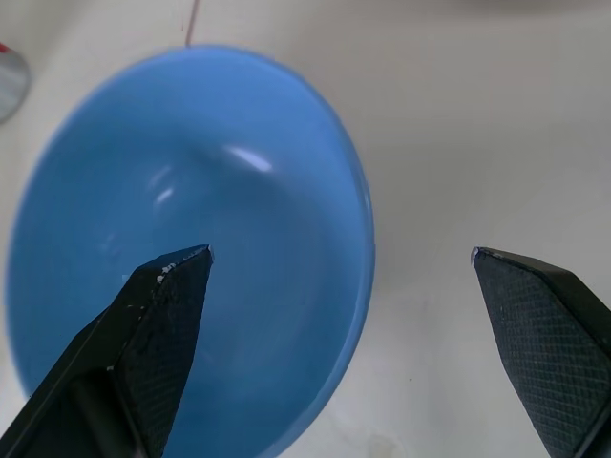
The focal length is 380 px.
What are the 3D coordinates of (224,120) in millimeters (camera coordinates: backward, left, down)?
(-128, 28, -38)

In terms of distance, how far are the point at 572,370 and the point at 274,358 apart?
0.088 metres

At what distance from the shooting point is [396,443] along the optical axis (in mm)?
118

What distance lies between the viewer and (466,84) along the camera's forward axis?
0.136m

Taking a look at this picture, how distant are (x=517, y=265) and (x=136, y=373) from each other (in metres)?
0.077

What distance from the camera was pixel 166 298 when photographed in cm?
7.1

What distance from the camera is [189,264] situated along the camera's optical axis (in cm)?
8.3

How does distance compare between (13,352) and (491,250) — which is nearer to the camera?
(491,250)

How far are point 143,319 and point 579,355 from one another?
0.239 feet

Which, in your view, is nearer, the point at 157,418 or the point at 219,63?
the point at 157,418

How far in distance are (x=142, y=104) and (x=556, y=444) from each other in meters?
0.156

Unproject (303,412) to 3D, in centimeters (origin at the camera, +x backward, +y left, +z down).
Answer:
(-10.4, 0.1, 5.1)

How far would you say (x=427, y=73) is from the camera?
0.141m

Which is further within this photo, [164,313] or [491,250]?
[491,250]

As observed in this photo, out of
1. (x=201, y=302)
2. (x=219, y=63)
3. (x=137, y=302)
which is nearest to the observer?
(x=137, y=302)

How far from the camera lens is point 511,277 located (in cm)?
8.2

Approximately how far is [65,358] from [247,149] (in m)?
0.089

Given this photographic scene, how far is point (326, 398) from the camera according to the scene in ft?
0.360

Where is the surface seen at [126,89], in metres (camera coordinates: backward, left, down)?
(-0.135, 0.066, -0.052)

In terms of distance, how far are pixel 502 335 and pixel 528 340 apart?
1.2 cm

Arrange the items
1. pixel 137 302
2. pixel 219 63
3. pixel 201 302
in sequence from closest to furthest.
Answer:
1. pixel 137 302
2. pixel 201 302
3. pixel 219 63

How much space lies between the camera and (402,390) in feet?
0.385

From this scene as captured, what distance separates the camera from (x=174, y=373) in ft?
0.243
